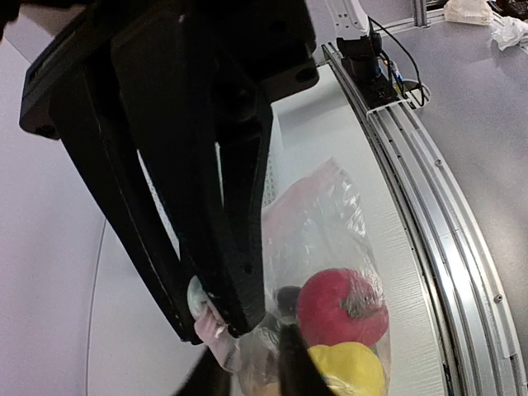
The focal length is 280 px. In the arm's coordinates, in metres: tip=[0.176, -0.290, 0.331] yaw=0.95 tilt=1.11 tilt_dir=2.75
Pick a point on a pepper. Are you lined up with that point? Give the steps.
Pepper: at (348, 373)
Going straight down, the gripper lands at: (255, 338)
Error right in the image ~ 0.020 m
Error up in the image ~ -0.020 m
Image right, in the arm's axes = (cos(yaw), sin(yaw)) = (cos(0.95), sin(0.95)) = (0.582, 0.813)
Image up, in the arm's axes = (-sin(yaw), cos(yaw)) = (-0.813, 0.582)
Move = error right * image right + error up * image up = 0.020 * (0.582, 0.813) + (-0.020) * (-0.813, 0.582) = (0.028, 0.005) m
Target = tip + move = (0.176, -0.290) + (0.028, 0.005) = (0.204, -0.285) m
Length of the move = sqrt(0.028**2 + 0.005**2) = 0.028 m
Lined up (within 0.02 m)? 0.028 >= 0.02, so no
